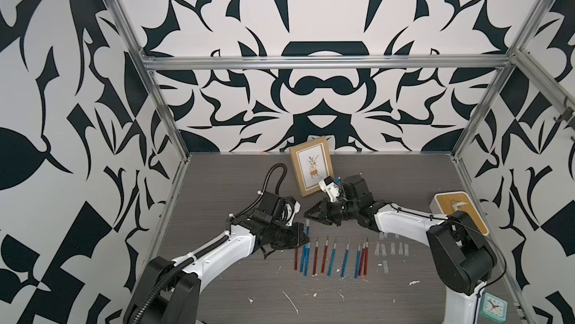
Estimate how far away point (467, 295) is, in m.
0.536
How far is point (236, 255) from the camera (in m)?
0.577
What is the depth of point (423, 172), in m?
1.212
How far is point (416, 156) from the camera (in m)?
1.267
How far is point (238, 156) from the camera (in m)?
1.246
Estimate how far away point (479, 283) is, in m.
0.555
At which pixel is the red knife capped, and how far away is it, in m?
(323, 265), 0.922 m
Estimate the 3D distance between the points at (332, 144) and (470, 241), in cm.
78.5
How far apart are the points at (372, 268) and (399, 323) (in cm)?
17.3
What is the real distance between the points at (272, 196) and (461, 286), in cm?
43.6
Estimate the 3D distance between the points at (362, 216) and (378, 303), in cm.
29.9
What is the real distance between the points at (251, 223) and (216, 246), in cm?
12.0
